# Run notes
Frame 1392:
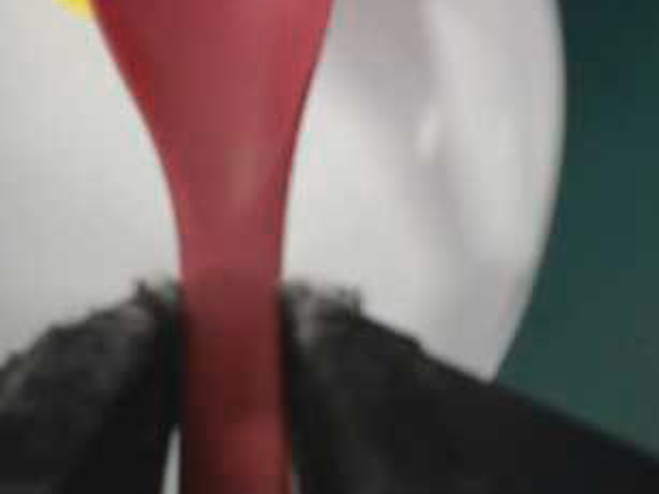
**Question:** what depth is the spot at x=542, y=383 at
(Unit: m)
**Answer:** ~0.247 meters

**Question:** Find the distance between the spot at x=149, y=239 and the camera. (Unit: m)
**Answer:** ~0.242 meters

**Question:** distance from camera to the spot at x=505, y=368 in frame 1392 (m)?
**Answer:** ~0.247 meters

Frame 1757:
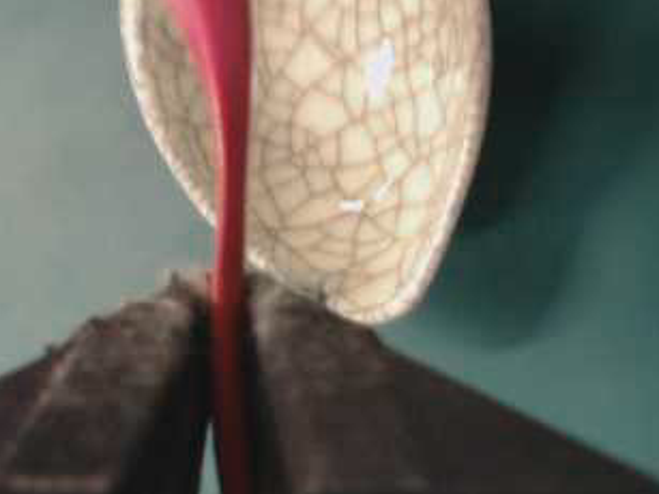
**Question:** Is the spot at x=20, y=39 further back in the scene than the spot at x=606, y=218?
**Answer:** yes

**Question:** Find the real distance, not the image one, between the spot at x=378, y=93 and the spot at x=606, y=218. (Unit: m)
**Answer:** ~0.045 meters

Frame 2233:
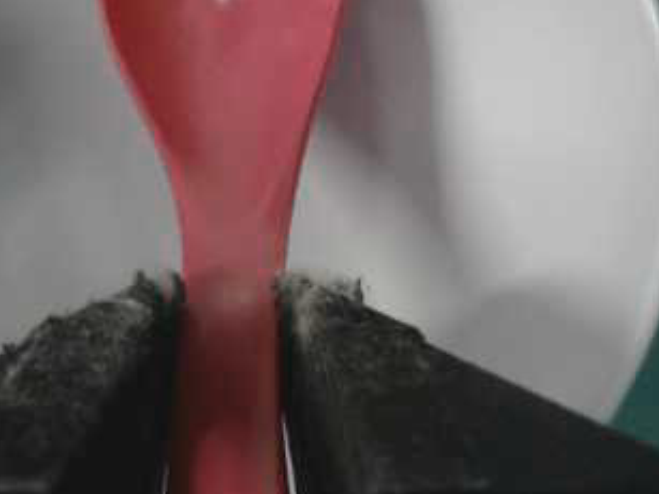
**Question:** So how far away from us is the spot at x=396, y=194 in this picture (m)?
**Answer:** ~0.220 meters

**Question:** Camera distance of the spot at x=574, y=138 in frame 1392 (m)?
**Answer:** ~0.242 meters

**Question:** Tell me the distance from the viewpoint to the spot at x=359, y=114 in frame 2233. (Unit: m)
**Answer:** ~0.220 meters

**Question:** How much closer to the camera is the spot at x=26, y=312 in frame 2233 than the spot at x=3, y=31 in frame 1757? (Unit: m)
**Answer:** 0.053 meters

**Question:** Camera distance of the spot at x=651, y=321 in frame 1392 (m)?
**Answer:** ~0.242 meters

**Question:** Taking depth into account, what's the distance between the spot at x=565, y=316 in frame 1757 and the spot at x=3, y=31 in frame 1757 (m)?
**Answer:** ~0.127 meters

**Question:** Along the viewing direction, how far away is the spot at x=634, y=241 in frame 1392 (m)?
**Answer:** ~0.242 meters

